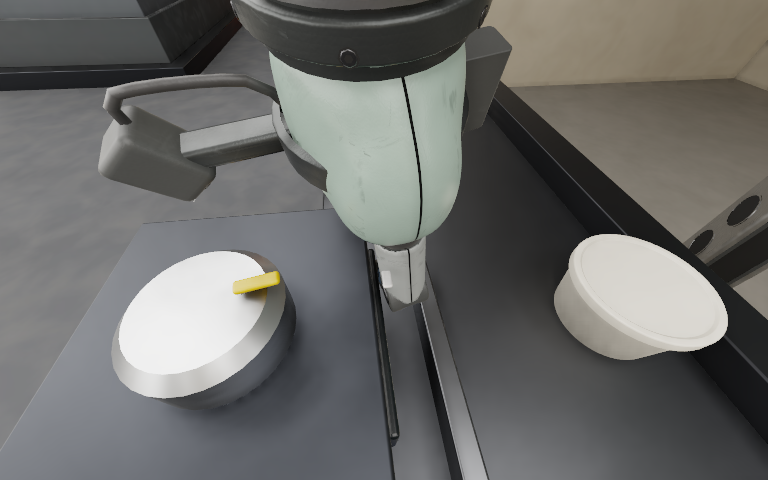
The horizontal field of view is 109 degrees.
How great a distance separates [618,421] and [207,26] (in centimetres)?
117.9

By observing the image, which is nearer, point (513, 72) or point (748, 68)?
point (513, 72)

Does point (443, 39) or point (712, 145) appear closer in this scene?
point (443, 39)

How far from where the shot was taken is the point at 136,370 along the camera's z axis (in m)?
0.092

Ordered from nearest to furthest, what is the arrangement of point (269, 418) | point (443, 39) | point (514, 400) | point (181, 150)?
point (443, 39)
point (181, 150)
point (269, 418)
point (514, 400)

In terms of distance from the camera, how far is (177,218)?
0.337 metres

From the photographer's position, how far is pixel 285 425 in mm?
104

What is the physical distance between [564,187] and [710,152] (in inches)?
113.23

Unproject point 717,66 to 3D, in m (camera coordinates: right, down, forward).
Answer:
(3.676, -1.912, 3.027)

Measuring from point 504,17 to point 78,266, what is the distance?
3246 mm

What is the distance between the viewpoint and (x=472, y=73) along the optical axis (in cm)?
8.8

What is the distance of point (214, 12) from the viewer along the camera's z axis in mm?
849

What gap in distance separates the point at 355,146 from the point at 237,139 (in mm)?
45

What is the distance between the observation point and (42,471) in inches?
3.71

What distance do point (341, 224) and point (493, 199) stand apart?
27.3 centimetres

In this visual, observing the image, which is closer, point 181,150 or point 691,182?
point 181,150

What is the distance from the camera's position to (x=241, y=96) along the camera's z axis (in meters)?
0.579

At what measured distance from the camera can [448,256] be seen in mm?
310

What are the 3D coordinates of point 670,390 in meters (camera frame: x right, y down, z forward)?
(0.232, 0.122, 0.222)

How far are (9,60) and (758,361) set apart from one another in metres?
1.209

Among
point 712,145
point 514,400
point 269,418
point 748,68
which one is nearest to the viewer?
point 269,418

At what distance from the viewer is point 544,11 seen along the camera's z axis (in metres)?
2.441

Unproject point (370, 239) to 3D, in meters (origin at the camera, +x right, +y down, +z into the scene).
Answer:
(-0.005, 0.000, 0.092)
